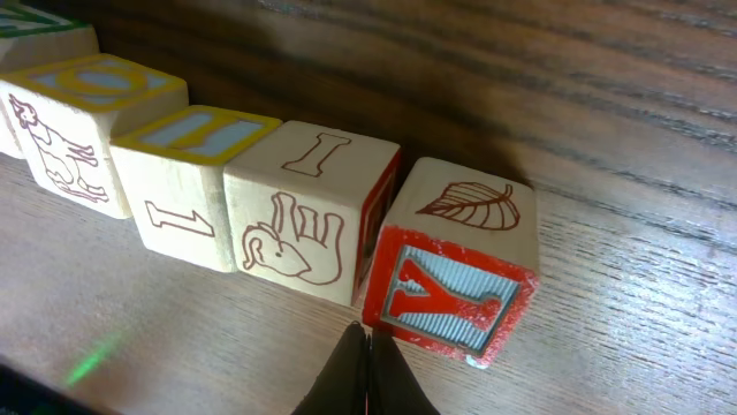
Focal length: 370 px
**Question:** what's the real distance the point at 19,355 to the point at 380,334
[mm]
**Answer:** 360mm

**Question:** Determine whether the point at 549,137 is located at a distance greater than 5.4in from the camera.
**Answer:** no

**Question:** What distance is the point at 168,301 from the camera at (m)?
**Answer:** 0.171m

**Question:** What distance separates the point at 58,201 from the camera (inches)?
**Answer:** 6.3in

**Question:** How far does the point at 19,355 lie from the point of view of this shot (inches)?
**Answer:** 11.5in

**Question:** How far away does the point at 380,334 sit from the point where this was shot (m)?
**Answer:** 0.082m

